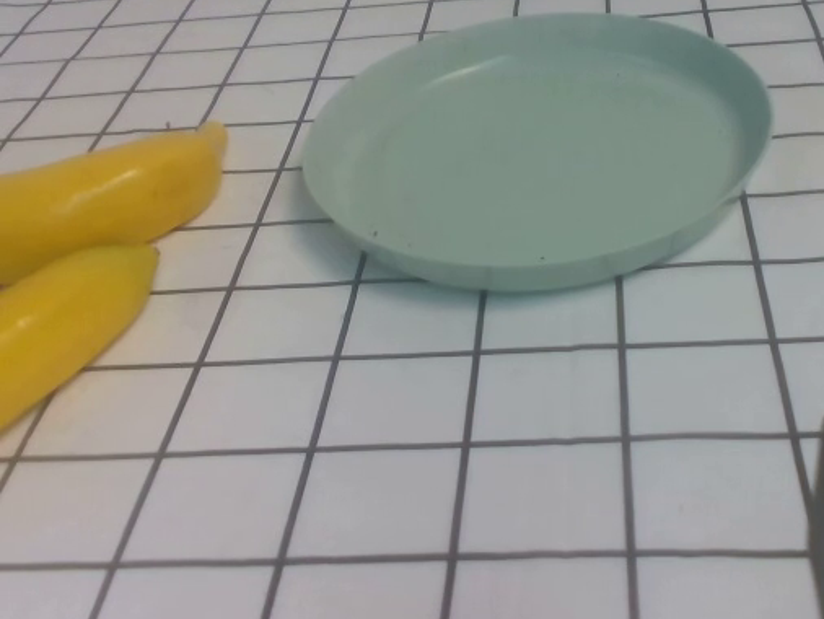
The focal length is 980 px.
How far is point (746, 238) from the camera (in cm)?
37.2
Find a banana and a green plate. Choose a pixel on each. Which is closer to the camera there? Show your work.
Banana: pixel (127, 193), depth ≈ 38.4 cm
Green plate: pixel (538, 152), depth ≈ 42.4 cm
Comparison: 38.4 < 42.4
Closer to the camera: banana
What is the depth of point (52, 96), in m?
0.54
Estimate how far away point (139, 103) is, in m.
0.52
